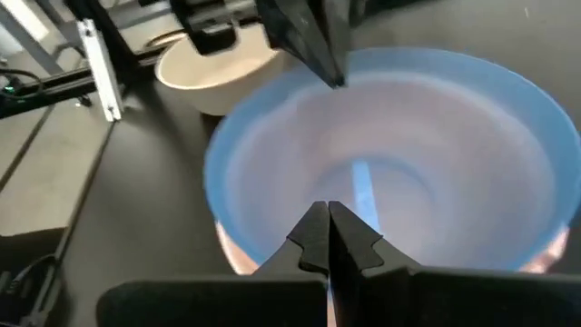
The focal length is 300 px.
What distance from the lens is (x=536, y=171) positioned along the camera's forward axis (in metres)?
0.150

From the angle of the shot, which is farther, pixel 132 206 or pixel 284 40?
pixel 132 206

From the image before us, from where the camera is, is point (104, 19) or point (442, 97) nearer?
point (442, 97)

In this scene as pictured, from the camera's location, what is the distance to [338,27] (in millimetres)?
194

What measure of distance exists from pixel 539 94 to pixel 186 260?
0.275 metres

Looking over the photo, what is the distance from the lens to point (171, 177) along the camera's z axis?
0.341 metres

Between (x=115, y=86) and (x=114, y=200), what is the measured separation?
225 mm

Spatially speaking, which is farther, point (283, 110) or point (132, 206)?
point (132, 206)

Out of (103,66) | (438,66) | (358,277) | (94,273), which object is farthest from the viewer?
(103,66)

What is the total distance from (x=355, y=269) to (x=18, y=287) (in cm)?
34.5

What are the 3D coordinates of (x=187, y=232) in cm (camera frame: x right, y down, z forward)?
(-9.9, 6.4, 28.0)

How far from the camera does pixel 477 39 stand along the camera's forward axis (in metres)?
0.401

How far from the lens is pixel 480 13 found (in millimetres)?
450

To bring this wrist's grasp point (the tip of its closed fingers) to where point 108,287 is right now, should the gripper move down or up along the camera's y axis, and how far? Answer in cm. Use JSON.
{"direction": "down", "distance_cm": 9.0}

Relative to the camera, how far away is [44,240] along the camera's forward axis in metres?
0.323

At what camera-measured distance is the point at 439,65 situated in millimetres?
190

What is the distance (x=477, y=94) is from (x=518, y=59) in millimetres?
242

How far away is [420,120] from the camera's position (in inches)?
8.27

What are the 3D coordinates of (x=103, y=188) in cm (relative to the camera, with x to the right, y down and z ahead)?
(-22.9, 2.9, 35.6)

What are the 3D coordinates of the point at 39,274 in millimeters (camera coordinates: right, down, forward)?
(-248, 108, 286)

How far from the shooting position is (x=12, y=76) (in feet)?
1.801

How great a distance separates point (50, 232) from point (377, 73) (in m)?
0.383

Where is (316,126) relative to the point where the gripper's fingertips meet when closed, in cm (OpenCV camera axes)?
(0.8, -4.8, 11.4)

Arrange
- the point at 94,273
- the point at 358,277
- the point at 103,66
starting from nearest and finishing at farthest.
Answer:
the point at 358,277
the point at 94,273
the point at 103,66

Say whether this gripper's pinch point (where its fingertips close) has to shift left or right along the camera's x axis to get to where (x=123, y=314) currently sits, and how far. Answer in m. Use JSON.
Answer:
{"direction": "left", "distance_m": 0.031}

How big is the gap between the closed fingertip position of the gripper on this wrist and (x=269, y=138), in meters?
0.109

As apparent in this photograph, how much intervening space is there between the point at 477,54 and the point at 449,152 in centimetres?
25.8
